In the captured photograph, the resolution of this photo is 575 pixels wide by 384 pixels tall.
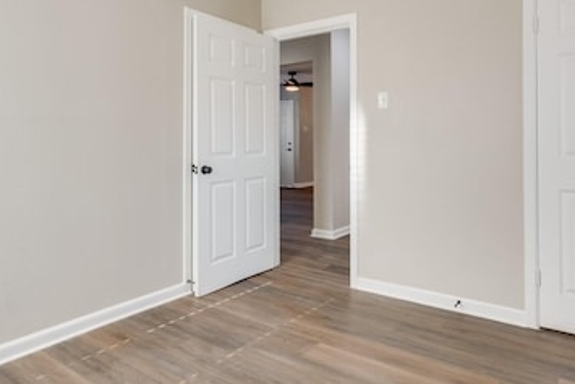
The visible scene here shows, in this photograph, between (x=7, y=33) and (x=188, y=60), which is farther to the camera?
(x=188, y=60)

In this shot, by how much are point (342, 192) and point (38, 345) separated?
3244mm

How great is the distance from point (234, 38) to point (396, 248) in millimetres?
1994

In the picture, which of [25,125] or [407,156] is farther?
[407,156]

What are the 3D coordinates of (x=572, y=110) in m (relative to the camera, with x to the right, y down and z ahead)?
(1.59, -0.45, 2.21)

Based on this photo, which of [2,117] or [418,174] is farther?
[418,174]

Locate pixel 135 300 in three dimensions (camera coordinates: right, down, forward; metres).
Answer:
(-0.95, 0.67, 2.96)

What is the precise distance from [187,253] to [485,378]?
6.74ft

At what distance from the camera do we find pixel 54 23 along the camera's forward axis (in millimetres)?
2380

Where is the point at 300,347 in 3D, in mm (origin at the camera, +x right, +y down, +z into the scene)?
(86, 810, 2428)

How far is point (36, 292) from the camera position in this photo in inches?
98.9

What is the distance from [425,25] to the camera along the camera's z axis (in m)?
2.70

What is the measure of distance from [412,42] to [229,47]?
1382 millimetres

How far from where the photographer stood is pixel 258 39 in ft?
11.3

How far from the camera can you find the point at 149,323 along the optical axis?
9.24 ft

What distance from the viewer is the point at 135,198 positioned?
2.90 m

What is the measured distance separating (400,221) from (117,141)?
6.36 feet

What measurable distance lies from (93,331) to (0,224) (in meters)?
0.82

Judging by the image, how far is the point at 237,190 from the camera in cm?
341

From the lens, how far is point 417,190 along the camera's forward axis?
288 cm

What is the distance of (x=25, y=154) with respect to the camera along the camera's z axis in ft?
7.77
